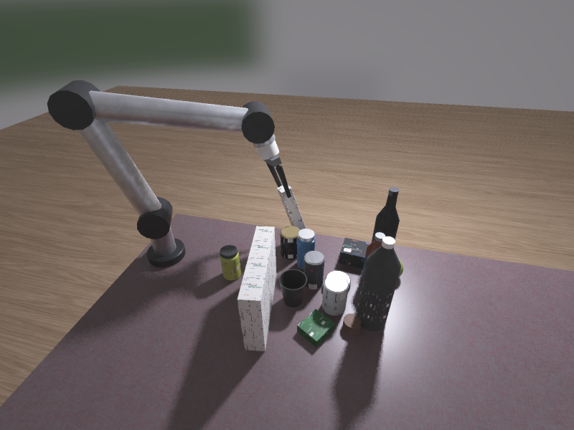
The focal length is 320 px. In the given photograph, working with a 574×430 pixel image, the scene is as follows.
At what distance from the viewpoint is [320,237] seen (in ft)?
4.211

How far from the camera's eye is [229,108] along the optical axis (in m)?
0.963

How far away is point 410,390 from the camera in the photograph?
2.608 feet

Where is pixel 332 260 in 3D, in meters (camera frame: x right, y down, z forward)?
(0.169, 0.169, 1.175)

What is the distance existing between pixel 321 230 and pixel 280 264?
4.060 feet

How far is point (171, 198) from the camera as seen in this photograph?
2.745 m

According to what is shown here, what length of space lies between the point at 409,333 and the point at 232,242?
70.6 cm

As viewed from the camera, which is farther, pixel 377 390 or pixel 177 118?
pixel 177 118

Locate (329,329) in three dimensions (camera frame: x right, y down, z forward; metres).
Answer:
(0.122, 0.328, 0.910)

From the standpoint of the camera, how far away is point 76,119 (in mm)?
827

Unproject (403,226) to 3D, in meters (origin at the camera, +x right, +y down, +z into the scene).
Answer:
(0.880, 0.084, 2.398)

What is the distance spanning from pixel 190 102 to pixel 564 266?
2.432 meters

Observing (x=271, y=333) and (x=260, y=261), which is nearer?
(x=260, y=261)

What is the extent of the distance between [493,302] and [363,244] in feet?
1.450

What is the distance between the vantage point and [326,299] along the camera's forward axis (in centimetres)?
95.0

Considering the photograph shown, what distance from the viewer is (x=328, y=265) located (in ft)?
3.786

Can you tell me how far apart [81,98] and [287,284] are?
76.9 cm

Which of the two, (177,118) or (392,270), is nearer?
(392,270)

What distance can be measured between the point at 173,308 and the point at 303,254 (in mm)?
454

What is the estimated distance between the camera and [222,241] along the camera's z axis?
126.8cm

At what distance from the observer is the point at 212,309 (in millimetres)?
1000
